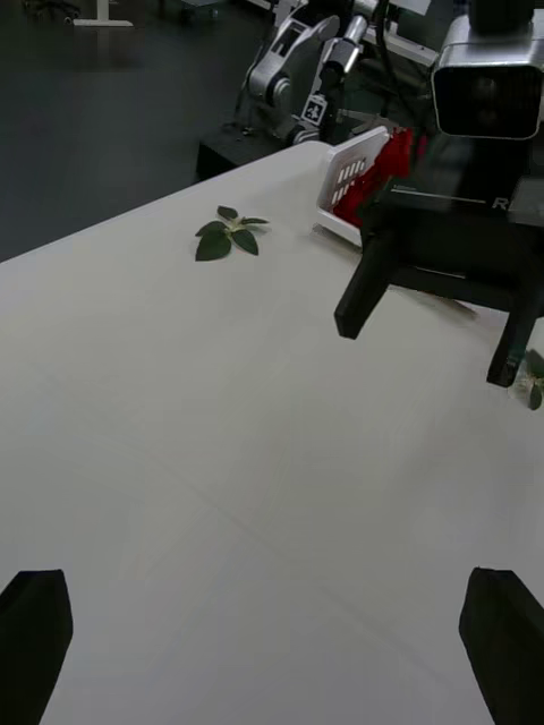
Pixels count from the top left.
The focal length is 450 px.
Would you say pixel (33,597) is behind pixel (183,631), depth-wise, from the camera's view?
(A) Yes (B) No

B

Pixel (69,207) closer than pixel (143,694)?
(A) Yes (B) No

B

Pixel (90,267) is how far from the camera?
(A) 10.8 in (B) 21.8 in

B

